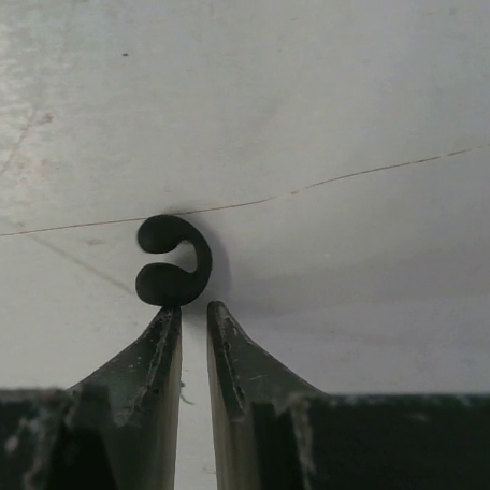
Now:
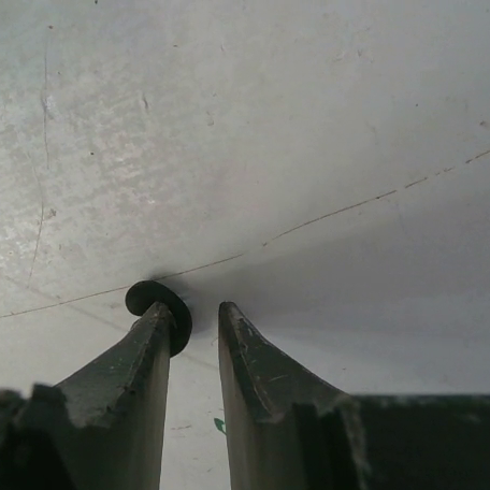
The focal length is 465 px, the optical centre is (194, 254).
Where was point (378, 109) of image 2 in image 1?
[450, 72]
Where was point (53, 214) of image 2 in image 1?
[47, 120]
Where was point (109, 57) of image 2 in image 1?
out of view
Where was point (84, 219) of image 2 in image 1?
[87, 133]
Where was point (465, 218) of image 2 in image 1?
[489, 194]
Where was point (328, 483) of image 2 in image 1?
on the gripper
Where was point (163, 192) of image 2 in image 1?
[199, 117]
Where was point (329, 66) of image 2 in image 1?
[419, 17]
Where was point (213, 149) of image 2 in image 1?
[272, 79]
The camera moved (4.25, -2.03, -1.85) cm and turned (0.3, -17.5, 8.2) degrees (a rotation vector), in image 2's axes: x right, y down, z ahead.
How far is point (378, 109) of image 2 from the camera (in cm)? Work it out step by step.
Match in image 1: (450, 72)
Lens distortion: small
Without the rotation = (450, 72) rotated by (-0.3, 17.5, -8.2) degrees = (639, -26)
Disparity in x = 639 - 378 = 261 px
Pixels from centre = 639 - 194 = 445 px
Depth = (focal length × move right - pixels from centre × move ahead) / disparity = (465 × 4.25 - 445 × (-1.85)) / 261 = (1976.25 - (-823.25)) / 261 = 2799.5 / 261 = 10.7 cm
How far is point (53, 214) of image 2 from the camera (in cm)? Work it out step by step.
Match in image 1: (47, 120)
Lens distortion: small
Without the rotation = (47, 120) rotated by (-0.3, 17.5, -8.2) degrees = (177, 141)
Disparity in x = 177 - 53 = 124 px
Pixels from centre = 177 - 194 = -17 px
Depth = (focal length × move right - pixels from centre × move ahead) / disparity = (465 × 4.25 - (-17) × (-1.85)) / 124 = (1976.25 - 31.45) / 124 = 1944.8 / 124 = 15.7 cm
